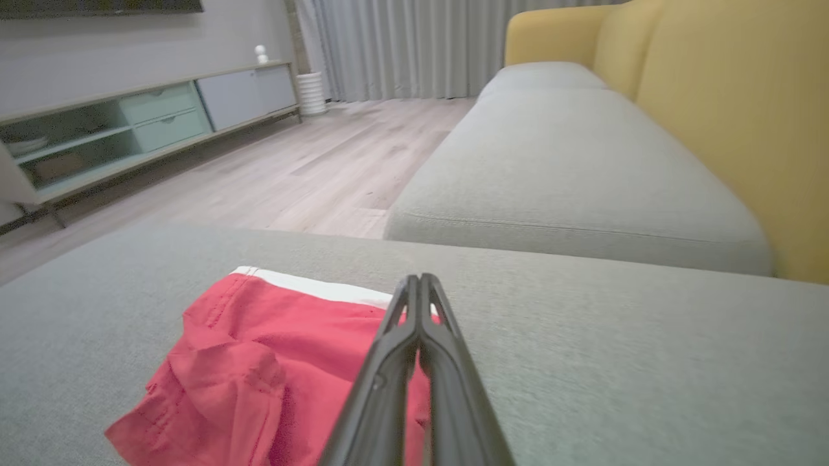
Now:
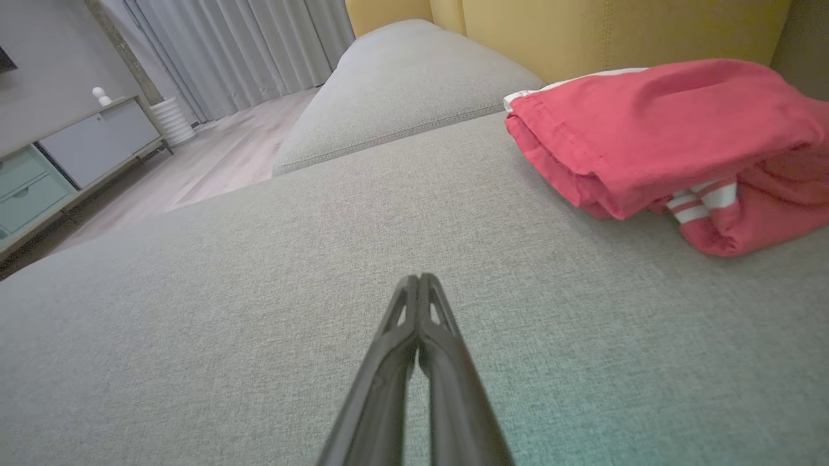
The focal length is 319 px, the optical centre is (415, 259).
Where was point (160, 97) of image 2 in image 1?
[309, 69]
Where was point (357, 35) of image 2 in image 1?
[508, 62]
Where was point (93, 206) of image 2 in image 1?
[220, 147]
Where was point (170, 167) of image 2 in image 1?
[294, 135]
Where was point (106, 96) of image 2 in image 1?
[265, 55]
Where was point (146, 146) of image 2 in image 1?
[282, 109]
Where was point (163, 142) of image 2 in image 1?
[297, 109]
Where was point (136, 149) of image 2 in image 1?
[273, 110]
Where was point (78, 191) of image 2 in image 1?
[212, 132]
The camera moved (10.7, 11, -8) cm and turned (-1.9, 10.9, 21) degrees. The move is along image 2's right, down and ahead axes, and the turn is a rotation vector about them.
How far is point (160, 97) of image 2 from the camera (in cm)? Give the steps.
Same point in image 1: (309, 69)
Lens distortion: small
Corrected for the turn = (309, 69) rotated by (1.9, -10.9, -21) degrees = (160, 102)
Shift in y = 102 - 97 = 5 px, too small to triangulate
Estimated depth ~ 277.8 cm
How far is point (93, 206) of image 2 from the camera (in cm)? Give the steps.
Same point in image 1: (220, 147)
Lens distortion: too large to triangulate
Estimated depth ~ 208.8 cm
